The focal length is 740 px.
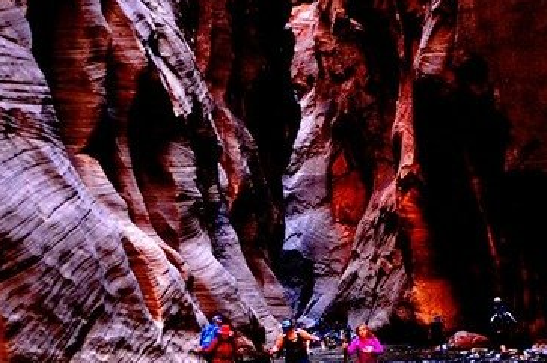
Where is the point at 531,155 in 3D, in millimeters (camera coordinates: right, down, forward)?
(8958, -907, 25208)

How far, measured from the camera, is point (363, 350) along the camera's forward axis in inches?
540

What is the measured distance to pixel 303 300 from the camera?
56956mm

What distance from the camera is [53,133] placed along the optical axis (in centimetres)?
1736

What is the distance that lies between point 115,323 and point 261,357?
10.00 metres

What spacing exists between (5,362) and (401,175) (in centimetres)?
2464

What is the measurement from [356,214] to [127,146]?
32.7 meters

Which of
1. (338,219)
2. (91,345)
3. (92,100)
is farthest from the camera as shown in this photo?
(338,219)

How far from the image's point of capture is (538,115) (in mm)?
25118

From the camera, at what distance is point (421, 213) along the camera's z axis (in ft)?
112

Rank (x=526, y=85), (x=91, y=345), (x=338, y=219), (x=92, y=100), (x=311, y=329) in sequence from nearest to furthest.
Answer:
(x=91, y=345) < (x=92, y=100) < (x=526, y=85) < (x=311, y=329) < (x=338, y=219)

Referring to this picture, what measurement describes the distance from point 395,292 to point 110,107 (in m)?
20.2

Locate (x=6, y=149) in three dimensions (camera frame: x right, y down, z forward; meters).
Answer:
(-5.03, -0.55, 14.94)

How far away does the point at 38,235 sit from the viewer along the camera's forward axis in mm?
14484

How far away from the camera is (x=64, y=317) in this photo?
14.6m

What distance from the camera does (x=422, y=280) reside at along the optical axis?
3428cm

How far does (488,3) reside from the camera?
27.3 meters

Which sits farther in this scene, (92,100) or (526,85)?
(526,85)

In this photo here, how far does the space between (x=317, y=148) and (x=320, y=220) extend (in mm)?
10181

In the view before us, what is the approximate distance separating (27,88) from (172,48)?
33.2 ft

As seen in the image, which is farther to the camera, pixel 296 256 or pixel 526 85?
pixel 296 256

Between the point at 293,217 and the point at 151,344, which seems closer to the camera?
the point at 151,344

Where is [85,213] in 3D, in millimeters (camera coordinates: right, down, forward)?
(-4027, 726, 16585)
